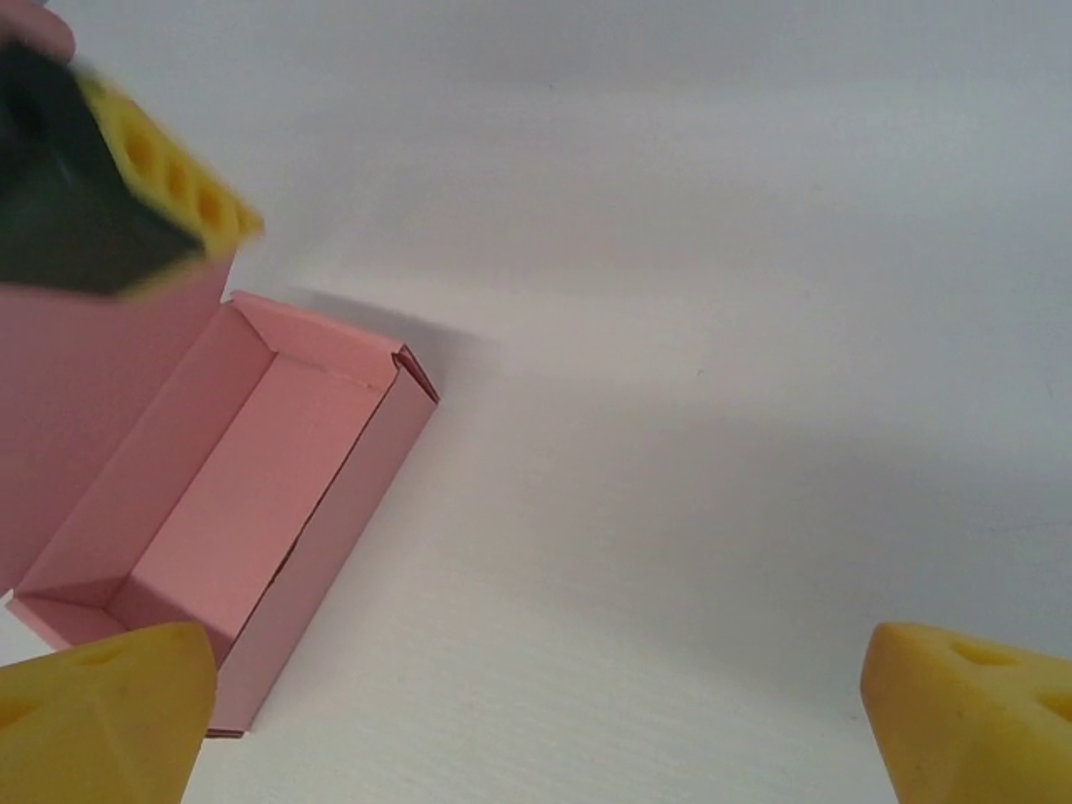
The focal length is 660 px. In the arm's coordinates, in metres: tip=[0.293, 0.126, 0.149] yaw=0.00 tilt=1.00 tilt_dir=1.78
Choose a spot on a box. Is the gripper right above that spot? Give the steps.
Box: pixel (253, 505)
Going straight down, the gripper lands at: (678, 713)
Gap right in the image ≈ -0.179 m
Gap up in the image ≈ 0.089 m
Image right, in the arm's axes = (cos(yaw), sin(yaw)) = (cos(0.00), sin(0.00)) = (1.000, 0.000)
Image up, in the arm's axes = (-sin(yaw), cos(yaw)) = (0.000, 1.000)
Move = gap right * image right + gap up * image up = -0.179 * (1.000, 0.000) + 0.089 * (0.000, 1.000) = (-0.179, 0.089) m
Goal = tip + move = (0.293, 0.126) + (-0.179, 0.089) = (0.114, 0.215) m
Length of the move = sqrt((-0.179)^2 + 0.089^2) = 0.200 m
Lined up (within 0.02 m)? 0.200 >= 0.02, so no
